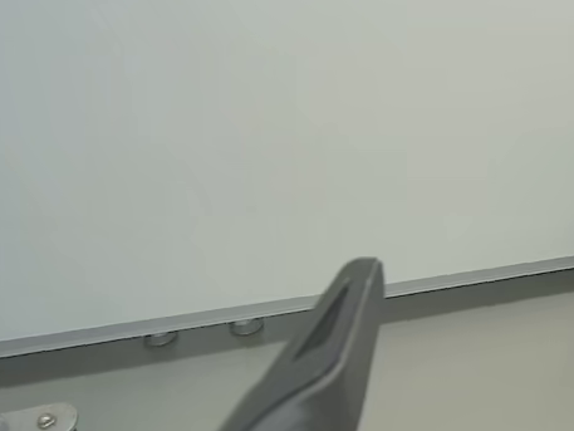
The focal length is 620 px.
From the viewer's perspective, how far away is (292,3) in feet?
1.843

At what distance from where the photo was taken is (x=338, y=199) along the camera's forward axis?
664 millimetres

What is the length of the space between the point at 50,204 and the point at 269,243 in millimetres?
197

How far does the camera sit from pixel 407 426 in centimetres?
64.3

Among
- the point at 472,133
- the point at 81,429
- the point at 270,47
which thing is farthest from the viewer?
the point at 81,429

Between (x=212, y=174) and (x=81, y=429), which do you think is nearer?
(x=212, y=174)

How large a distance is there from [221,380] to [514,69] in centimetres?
47.4

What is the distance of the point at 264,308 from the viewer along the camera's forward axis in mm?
728

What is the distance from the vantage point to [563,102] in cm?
62.4

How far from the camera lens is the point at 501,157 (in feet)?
2.142

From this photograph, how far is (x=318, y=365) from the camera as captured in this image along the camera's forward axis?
3.23 inches

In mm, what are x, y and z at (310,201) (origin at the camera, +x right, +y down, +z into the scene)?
(26, -15, 662)

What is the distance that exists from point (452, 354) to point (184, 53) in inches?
17.29

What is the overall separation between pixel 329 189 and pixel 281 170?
52 millimetres

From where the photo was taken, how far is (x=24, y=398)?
0.755 meters

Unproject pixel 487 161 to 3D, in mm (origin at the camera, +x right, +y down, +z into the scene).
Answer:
(217, -62, 654)

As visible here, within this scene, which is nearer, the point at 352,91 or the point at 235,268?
the point at 352,91

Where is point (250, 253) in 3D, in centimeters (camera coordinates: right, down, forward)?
(-3.5, 4.0, 68.9)

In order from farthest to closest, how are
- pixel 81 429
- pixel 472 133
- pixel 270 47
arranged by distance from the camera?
1. pixel 81 429
2. pixel 472 133
3. pixel 270 47

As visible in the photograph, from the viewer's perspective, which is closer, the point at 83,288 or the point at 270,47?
the point at 270,47

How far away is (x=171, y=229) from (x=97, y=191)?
0.073m

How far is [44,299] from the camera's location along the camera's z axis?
0.695 m

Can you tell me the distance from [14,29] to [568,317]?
0.658m
